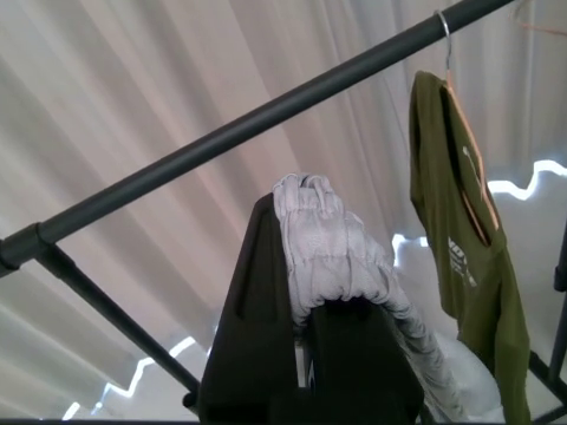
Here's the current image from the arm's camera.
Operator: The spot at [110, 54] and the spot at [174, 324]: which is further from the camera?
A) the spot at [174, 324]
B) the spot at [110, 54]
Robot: A)
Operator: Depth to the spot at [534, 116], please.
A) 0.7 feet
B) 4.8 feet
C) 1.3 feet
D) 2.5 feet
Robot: B)
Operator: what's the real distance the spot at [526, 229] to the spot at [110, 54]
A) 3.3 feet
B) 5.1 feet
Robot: B)
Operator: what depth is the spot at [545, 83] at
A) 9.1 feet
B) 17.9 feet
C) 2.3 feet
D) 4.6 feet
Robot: D)
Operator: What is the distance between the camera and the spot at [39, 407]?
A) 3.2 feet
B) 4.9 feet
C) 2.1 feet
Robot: B)
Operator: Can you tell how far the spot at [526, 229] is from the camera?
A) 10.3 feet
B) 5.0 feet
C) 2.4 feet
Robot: B)
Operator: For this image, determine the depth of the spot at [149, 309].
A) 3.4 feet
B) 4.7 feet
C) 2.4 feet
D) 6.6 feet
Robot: B)
